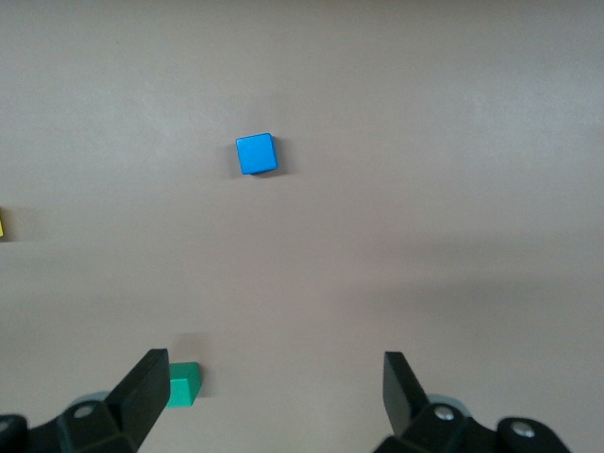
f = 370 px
The blue block near (x=256, y=154) measures 5.5 cm across.
The camera depth at the green cube near (x=183, y=385) is 56.7 cm.
The blue block near (x=256, y=154) lies at a distance from the green cube near (x=183, y=385) of about 37.4 cm.
